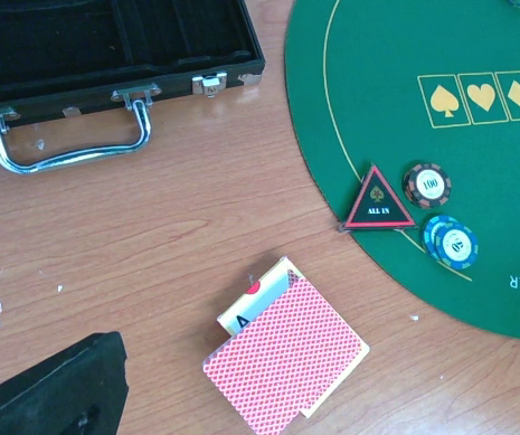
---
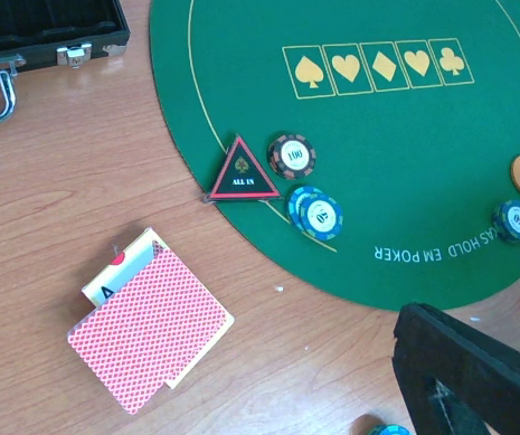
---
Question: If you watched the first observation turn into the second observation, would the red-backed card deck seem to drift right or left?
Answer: left

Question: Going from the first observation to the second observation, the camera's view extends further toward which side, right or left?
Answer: right

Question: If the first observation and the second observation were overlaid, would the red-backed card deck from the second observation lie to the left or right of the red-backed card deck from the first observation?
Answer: left

